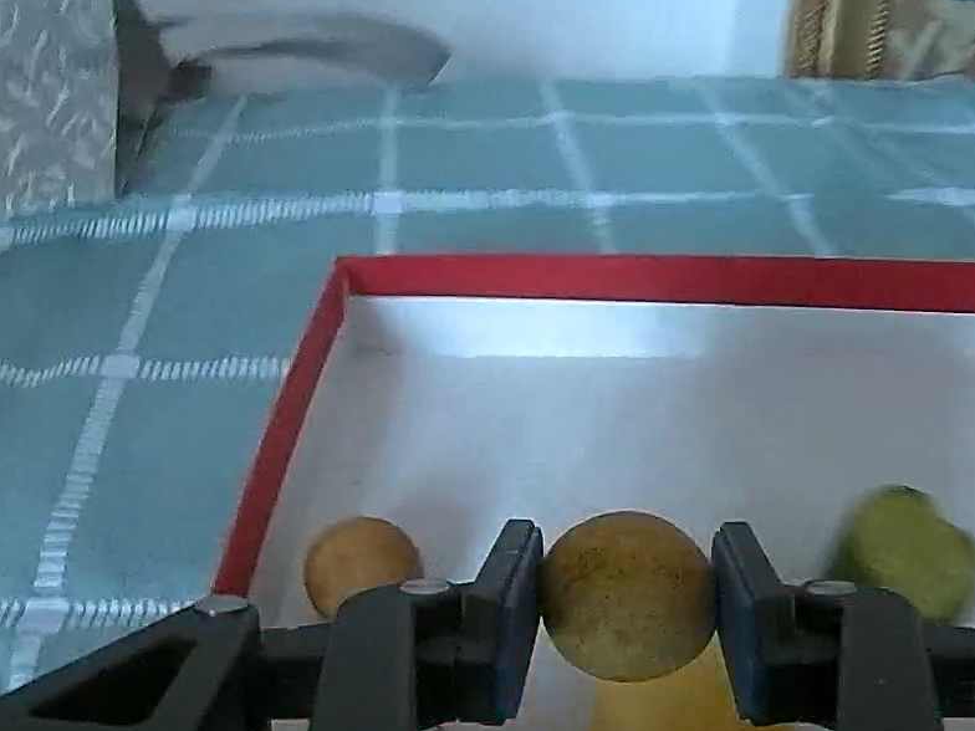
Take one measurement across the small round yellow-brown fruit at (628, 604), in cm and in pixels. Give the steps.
Physical size ~ 2.5 cm
Endpoints: (620, 513), (635, 680)
Size in pixels = sqrt((635 - 620)**2 + (680 - 513)**2) = 168 px
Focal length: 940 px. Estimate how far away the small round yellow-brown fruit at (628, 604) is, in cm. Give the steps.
Distance from the camera = focal length * physical size / size in pixels = 940 * 2.5 / 168 = 14.0 cm
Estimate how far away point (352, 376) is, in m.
0.275
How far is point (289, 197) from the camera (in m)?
0.387
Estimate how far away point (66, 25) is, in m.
0.335
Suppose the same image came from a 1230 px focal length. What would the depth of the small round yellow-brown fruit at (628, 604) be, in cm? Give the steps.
Distance from the camera = focal length * physical size / size in pixels = 1230 * 2.5 / 168 = 18.3 cm
